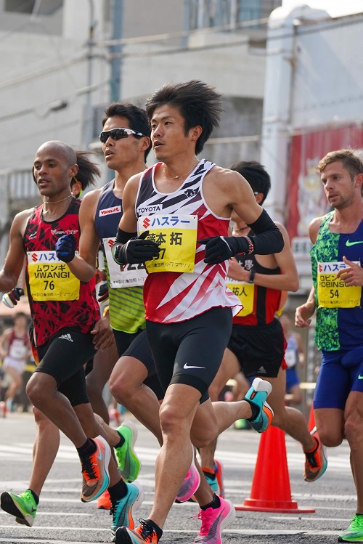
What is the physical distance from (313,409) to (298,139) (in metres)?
41.1

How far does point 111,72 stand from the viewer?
5403 centimetres

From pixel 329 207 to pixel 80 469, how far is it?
27787mm

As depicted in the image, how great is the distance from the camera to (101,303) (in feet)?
55.8

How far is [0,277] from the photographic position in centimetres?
1540

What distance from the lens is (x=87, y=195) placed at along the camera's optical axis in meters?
15.5

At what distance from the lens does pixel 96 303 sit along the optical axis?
15.4 m

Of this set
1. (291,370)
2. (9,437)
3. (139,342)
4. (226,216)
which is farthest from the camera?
(291,370)

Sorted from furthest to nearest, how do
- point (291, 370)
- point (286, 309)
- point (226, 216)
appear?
point (286, 309) → point (291, 370) → point (226, 216)

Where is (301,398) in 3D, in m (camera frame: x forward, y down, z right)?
(40.56, 2.03, 1.93)

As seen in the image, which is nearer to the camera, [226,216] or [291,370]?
[226,216]

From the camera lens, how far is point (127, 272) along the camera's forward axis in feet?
49.5

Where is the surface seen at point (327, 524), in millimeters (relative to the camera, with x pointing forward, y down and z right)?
(15633, 1563, 908)

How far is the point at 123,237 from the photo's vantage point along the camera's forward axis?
43.0 ft

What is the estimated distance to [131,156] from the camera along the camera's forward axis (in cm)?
1595

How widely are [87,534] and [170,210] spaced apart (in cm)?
231

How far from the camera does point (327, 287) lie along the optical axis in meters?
15.4

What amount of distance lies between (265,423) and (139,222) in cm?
221

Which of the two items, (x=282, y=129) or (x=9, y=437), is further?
(x=282, y=129)

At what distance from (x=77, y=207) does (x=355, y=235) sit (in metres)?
1.71

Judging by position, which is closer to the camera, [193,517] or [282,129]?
[193,517]

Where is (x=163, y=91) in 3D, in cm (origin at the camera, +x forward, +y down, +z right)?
(1282, -92, -9)

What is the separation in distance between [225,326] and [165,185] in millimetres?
802
